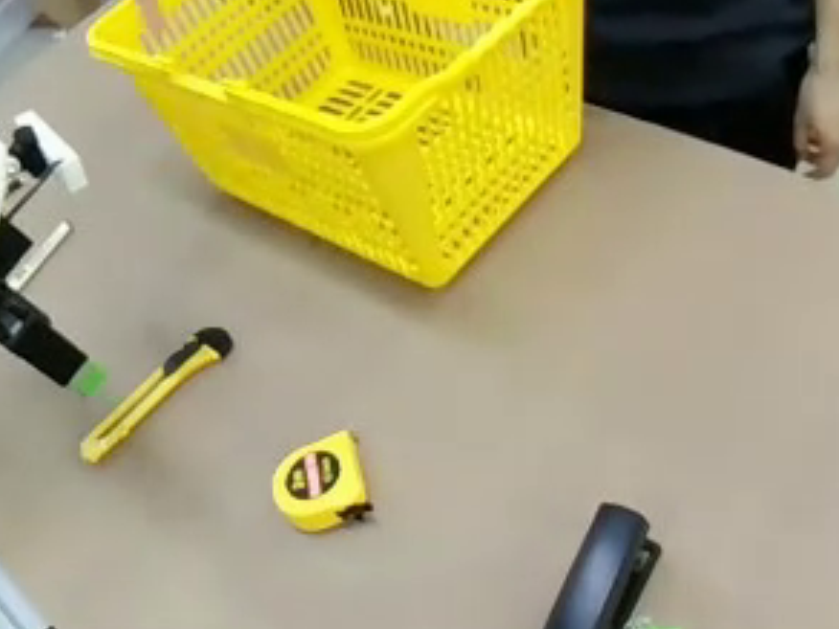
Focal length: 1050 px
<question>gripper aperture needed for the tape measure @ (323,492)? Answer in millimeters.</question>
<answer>57 mm</answer>
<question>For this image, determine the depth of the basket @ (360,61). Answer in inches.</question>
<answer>38.2 in</answer>
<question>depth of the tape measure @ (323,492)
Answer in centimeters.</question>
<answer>65.4 cm</answer>
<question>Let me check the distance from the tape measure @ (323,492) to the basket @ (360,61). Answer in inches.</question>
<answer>18.8 in</answer>
